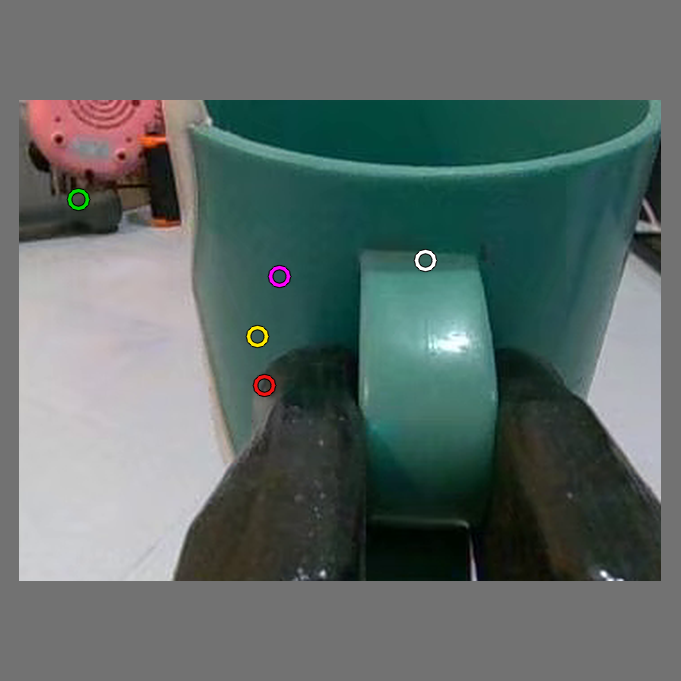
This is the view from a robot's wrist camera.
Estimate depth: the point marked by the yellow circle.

About 10.8 centimeters

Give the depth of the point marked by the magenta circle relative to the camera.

About 9.7 centimeters

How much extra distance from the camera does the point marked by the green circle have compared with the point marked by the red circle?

About 59.3 centimeters

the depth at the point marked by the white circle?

About 8.8 centimeters

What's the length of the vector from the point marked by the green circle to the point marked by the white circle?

About 65.4 centimeters

